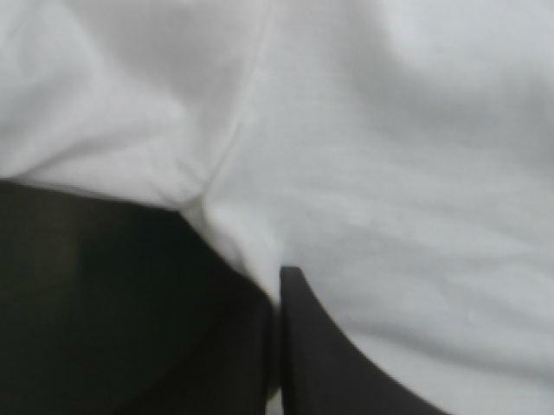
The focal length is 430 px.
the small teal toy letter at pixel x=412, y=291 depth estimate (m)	Not in the image
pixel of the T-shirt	x=389, y=156
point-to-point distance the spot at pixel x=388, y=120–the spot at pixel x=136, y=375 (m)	0.102
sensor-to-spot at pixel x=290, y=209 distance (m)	0.116
